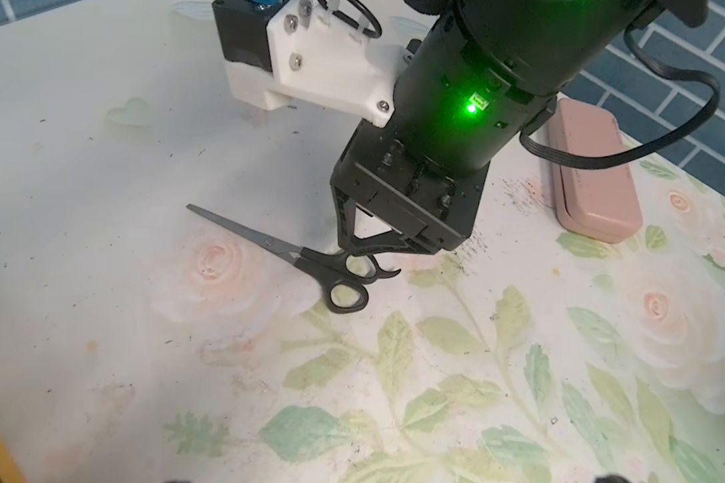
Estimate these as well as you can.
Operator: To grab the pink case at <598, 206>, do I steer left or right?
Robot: right
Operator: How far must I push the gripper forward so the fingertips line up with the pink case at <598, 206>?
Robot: about 292 millimeters
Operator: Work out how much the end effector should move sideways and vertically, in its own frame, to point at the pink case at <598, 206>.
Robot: 180 millimeters right, then 74 millimeters down
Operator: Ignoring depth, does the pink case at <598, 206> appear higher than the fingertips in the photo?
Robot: yes
